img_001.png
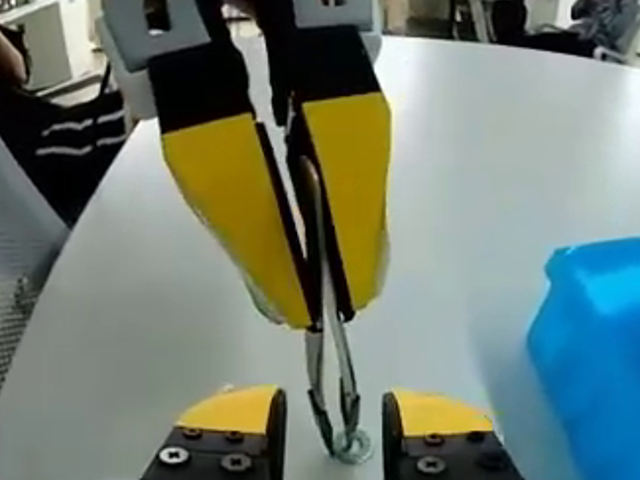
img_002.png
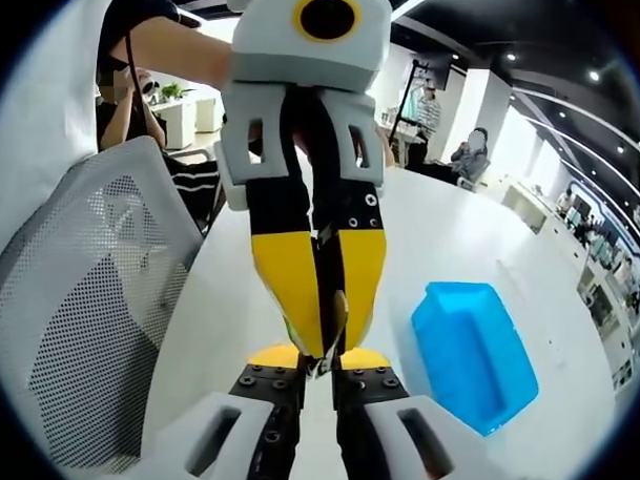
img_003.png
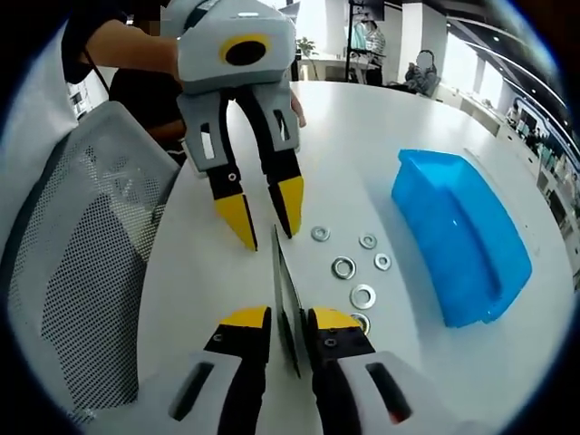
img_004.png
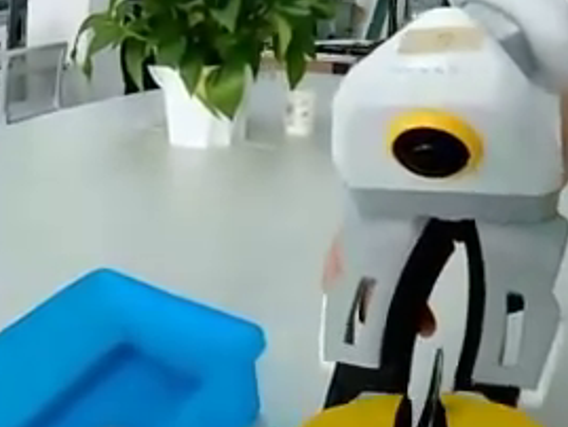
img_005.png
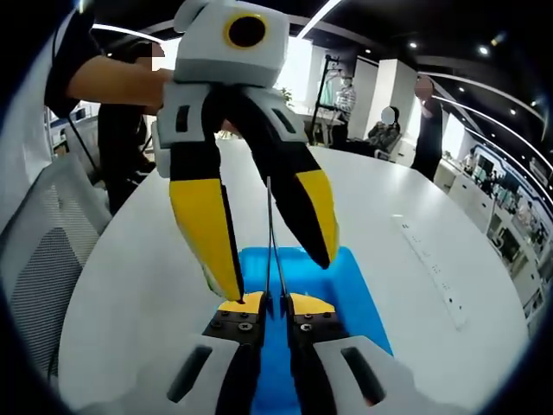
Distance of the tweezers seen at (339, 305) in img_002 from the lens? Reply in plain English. The tweezers seen at (339, 305) in img_002 appears at a camera distance of 7.6 centimeters.
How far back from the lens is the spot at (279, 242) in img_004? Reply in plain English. The range from the camera to the spot at (279, 242) in img_004 is 40.2 centimeters.
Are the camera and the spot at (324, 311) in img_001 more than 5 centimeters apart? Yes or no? Yes.
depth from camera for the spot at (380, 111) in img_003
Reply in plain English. Measured from the camera, the spot at (380, 111) in img_003 is 35.7 centimeters away.
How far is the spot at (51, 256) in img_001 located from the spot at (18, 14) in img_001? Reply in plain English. In the real scene, the spot at (51, 256) in img_001 and the spot at (18, 14) in img_001 are separated by 322.4 centimeters, point to point.
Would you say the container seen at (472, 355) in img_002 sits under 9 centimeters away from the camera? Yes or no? No.
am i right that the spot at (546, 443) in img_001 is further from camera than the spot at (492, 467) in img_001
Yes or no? Yes.
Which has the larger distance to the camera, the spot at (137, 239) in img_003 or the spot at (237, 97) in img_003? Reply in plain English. Between the spot at (237, 97) in img_003 and the spot at (137, 239) in img_003, the one that lies farther from the camera is the spot at (137, 239) in img_003.
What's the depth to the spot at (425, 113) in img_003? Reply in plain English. From where the picture was taken, the spot at (425, 113) in img_003 is about 39.2 centimeters away.
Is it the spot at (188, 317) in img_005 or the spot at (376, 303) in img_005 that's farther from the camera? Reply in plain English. Between the spot at (188, 317) in img_005 and the spot at (376, 303) in img_005, the one lying at greater depth is the spot at (376, 303) in img_005.
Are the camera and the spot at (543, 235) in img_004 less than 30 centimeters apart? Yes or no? Yes.
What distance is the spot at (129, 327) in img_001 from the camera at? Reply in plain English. The camera sees the spot at (129, 327) in img_001 at a depth of 18.7 centimeters.
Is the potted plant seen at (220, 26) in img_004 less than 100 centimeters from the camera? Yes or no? Yes.
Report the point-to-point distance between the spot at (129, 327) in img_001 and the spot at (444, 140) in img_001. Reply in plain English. The segment joining the spot at (129, 327) in img_001 and the spot at (444, 140) in img_001 has a length of 28.3 centimeters.
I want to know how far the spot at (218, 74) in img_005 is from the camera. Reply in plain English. The photo places the spot at (218, 74) in img_005 at a depth of 9.0 centimeters.
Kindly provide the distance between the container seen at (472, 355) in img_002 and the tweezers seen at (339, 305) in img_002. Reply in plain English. The vector from the container seen at (472, 355) in img_002 to the tweezers seen at (339, 305) in img_002 has a length of 23.9 centimeters.
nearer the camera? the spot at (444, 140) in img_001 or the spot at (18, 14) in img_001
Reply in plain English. Weighing the spot at (444, 140) in img_001 against the spot at (18, 14) in img_001 for camera distance, the nearer is the spot at (444, 140) in img_001.
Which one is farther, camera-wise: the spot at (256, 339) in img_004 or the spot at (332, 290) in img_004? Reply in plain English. Of the two, the spot at (256, 339) in img_004 and the spot at (332, 290) in img_004, the farther is the spot at (256, 339) in img_004.
